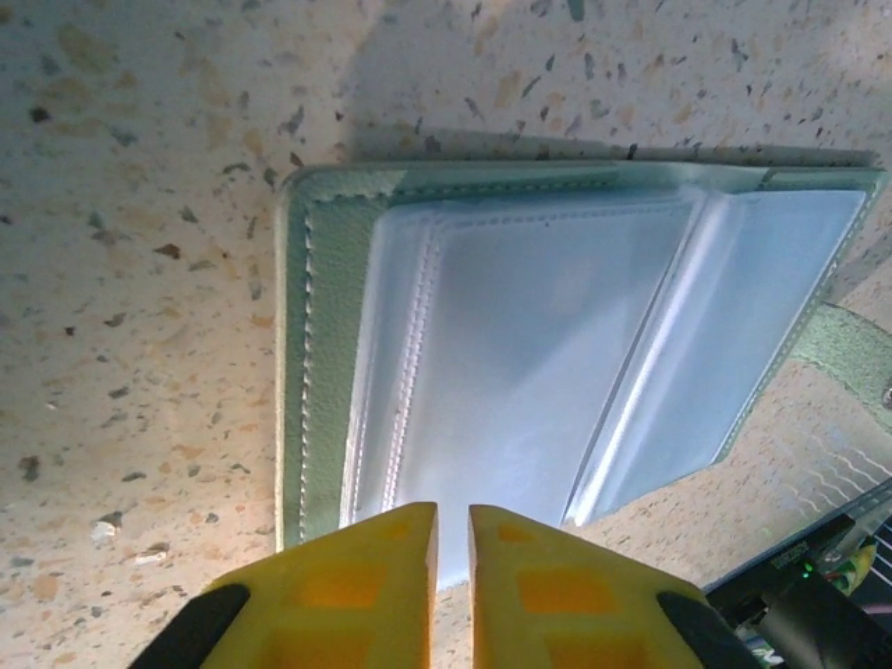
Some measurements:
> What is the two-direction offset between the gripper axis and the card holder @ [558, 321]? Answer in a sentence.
Lining up the fingers on the card holder @ [558, 321] means moving them 1.9 cm right and 3.0 cm up.
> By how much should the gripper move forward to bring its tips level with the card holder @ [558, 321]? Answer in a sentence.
Counting only the direction the gripper points, the card holder @ [558, 321] is ahead of the jaw tips by 2.2 cm.
